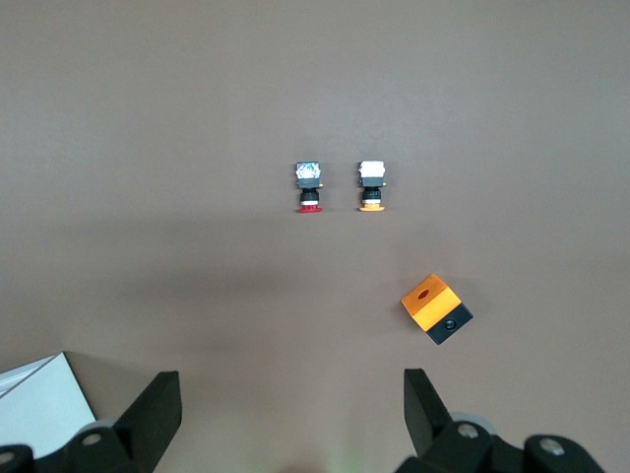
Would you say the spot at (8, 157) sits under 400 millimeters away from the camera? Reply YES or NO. NO
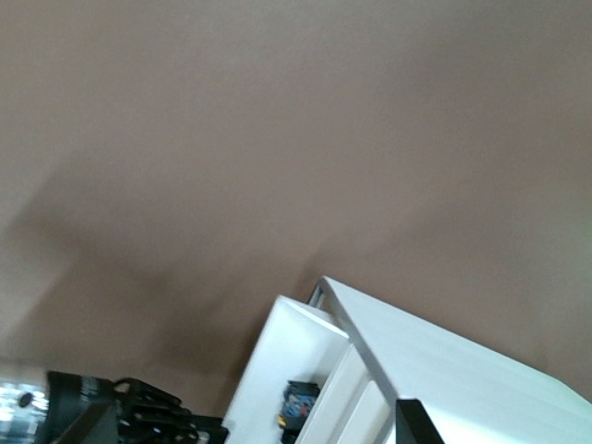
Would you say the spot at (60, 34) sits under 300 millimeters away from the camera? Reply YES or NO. NO
